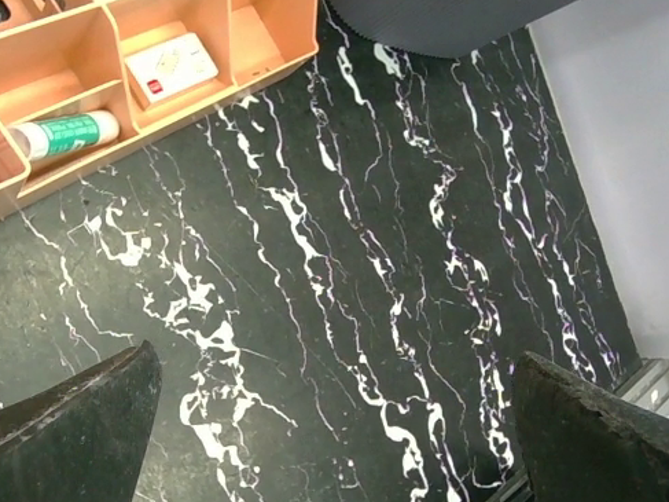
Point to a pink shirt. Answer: pink shirt not found
